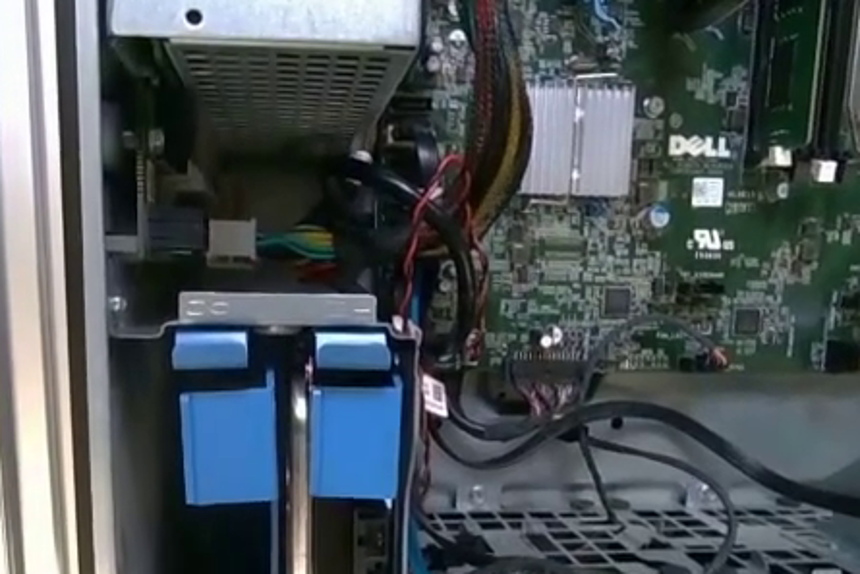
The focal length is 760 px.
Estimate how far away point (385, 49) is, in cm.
15.4
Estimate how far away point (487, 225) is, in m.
0.251
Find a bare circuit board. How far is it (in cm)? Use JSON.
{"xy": [787, 263], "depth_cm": 31.6}
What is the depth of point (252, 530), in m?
0.317
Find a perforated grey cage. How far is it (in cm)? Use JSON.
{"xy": [288, 31], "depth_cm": 15.1}
